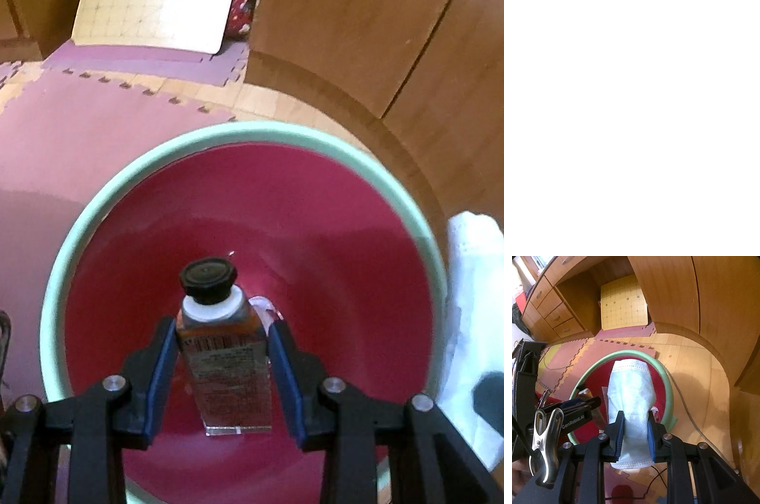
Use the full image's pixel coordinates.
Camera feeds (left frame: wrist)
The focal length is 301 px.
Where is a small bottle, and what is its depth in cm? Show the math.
Position in the image: (221, 356)
Opposite edges: (181, 351), (266, 341)
Apparent size = √((266 - 181)² + (351 - 341)²) = 86 px
Physical size ≈ 3.3 cm
Depth = focal length × physical size / apparent size = 301 × 3.3 / 86 = 11.5 cm
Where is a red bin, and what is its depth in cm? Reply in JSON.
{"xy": [332, 234], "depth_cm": 22.6}
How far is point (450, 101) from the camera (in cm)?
28.7
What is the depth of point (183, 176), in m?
0.196
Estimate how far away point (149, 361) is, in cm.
9.1
